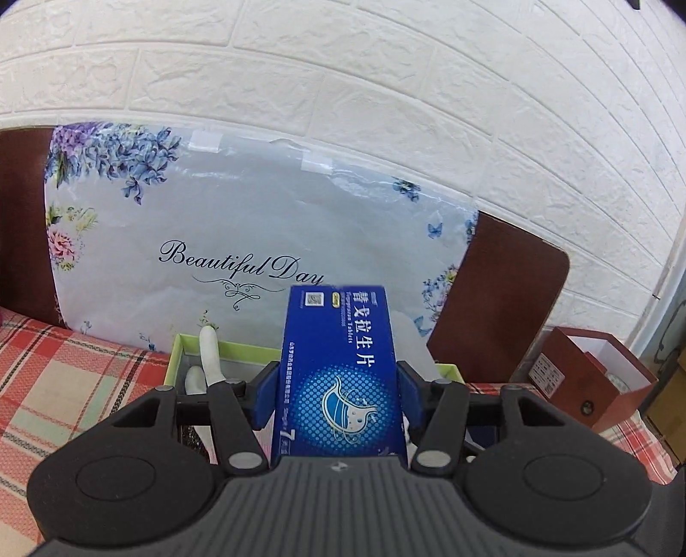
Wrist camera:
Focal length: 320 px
In this picture, how far from the camera is the brown board at (510, 300)?
[1] 84.3 centimeters
[2] 39.1 centimeters
[2] 39.1 centimeters
What's the additional depth of the brown open box at (595, 381) compared with the spot at (174, 267)?
[1] 2.7 centimeters
[2] 1.3 centimeters
[3] 5.7 centimeters
[3] 5.7 centimeters
Report the depth difference of the spot at (504, 120) with respect to the blue medicine box at (341, 369).
[1] 23.5 centimeters
[2] 15.9 centimeters
[2] 15.9 centimeters
Is the green box at (232, 347) more in the foreground than the spot at (276, 245)?
[1] No
[2] Yes
[2] Yes
